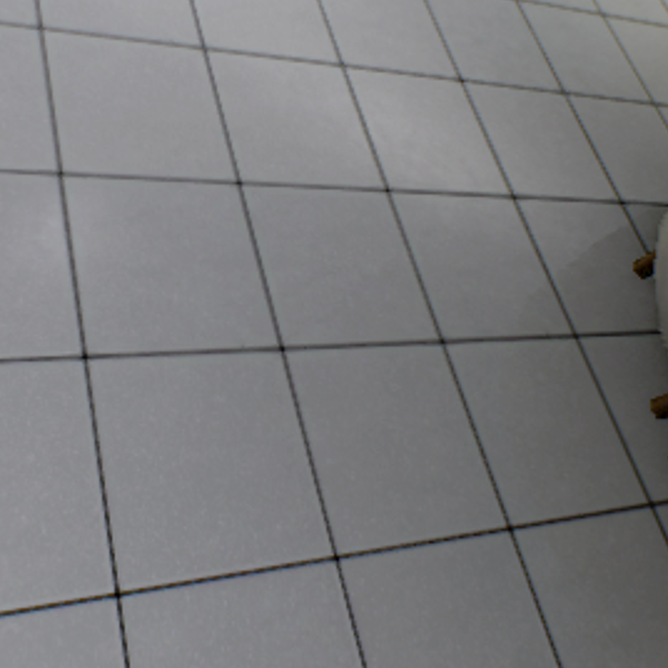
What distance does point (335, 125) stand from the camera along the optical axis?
2.46 meters

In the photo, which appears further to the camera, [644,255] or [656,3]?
[656,3]

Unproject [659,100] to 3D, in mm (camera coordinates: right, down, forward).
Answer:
(1304, -978, 3464)

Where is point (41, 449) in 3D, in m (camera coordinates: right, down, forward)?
(-0.61, 0.24, 1.59)

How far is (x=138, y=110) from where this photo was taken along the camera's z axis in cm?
210

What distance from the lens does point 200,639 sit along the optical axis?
161cm

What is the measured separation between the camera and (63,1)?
2.14m

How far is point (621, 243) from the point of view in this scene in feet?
9.44

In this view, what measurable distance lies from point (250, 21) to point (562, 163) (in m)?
1.21

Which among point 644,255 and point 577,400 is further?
point 644,255

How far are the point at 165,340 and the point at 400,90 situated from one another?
1338mm

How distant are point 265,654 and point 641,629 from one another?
1013 mm

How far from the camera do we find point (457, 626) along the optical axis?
1913 mm

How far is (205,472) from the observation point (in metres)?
1.76

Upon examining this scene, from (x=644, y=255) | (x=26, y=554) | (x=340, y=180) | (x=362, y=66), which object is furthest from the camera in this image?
(x=644, y=255)

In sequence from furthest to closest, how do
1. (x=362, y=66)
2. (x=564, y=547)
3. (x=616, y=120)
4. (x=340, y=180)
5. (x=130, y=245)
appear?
(x=616, y=120) → (x=362, y=66) → (x=340, y=180) → (x=564, y=547) → (x=130, y=245)

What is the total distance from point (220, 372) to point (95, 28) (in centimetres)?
109

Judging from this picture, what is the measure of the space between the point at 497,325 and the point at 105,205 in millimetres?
1171

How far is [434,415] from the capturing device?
7.05 ft

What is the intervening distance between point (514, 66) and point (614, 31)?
0.77 meters

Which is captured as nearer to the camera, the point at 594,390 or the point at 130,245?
the point at 130,245

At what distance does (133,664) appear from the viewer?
152cm

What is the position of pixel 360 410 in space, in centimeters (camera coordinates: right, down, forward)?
(5, 18, 204)
